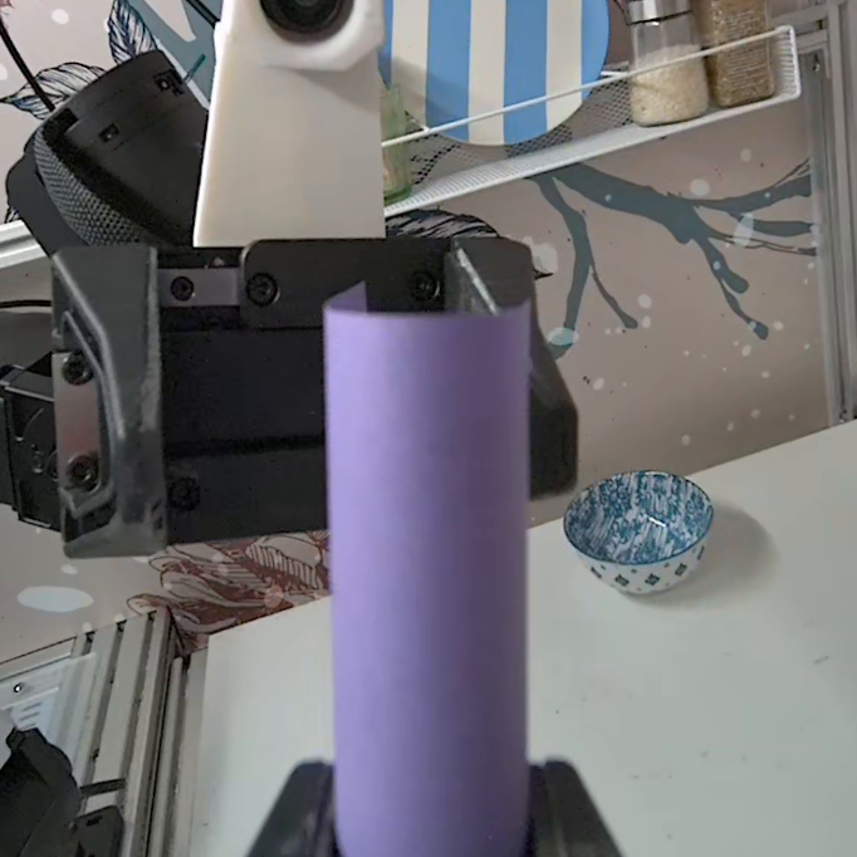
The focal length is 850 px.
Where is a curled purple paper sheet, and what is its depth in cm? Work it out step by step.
Pixel: (425, 376)
Edge pixels: (334, 686), (525, 686)
Span in the image = 525 - 334 = 191 px
Real span ≈ 1.8 cm
Depth = focal length * real span / span in the image = 850 * 1.8 / 191 = 8.0 cm
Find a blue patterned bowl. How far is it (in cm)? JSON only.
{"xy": [642, 518], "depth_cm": 73.4}
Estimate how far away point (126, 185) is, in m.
0.272
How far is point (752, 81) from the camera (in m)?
0.676
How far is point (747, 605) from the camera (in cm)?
64.7
